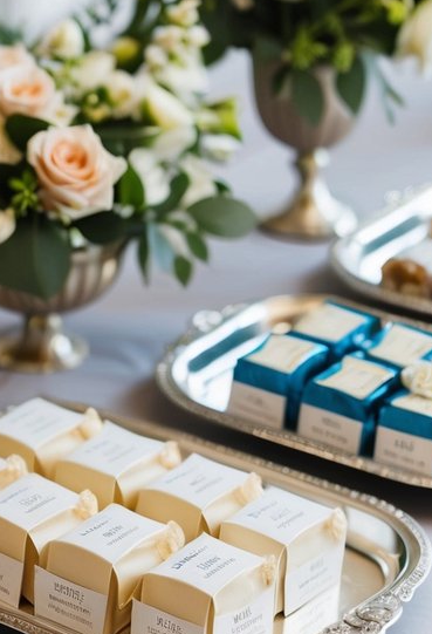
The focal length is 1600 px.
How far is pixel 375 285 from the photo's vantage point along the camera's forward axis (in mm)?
1736

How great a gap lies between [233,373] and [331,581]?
0.31 metres

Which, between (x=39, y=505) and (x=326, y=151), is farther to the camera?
(x=326, y=151)

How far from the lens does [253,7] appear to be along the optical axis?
1825 mm

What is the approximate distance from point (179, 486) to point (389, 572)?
0.19 m

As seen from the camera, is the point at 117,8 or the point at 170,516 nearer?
the point at 170,516

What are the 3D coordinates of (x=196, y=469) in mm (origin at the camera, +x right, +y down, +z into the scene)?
(-16, 119, 1249)

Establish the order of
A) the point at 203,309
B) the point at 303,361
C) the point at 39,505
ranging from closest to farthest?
1. the point at 39,505
2. the point at 303,361
3. the point at 203,309

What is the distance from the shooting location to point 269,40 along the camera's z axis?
1792 millimetres

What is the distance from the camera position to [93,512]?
1201 mm

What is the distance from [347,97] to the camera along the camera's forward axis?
1802mm

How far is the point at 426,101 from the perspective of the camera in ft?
8.02

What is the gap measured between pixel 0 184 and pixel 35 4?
1.78 m

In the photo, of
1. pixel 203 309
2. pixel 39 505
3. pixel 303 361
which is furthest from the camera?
pixel 203 309

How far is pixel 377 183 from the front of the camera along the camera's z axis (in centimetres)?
211

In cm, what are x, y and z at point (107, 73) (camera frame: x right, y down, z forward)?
(-10, -23, 151)

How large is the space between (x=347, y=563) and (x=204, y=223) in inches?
16.5

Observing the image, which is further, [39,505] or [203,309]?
[203,309]

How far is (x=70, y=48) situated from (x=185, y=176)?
0.17 metres

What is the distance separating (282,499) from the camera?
1209 mm

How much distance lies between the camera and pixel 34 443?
1.28 metres

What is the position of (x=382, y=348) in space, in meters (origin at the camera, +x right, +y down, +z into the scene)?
(0.15, 0.03, 1.48)

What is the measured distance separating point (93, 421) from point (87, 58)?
15.4 inches
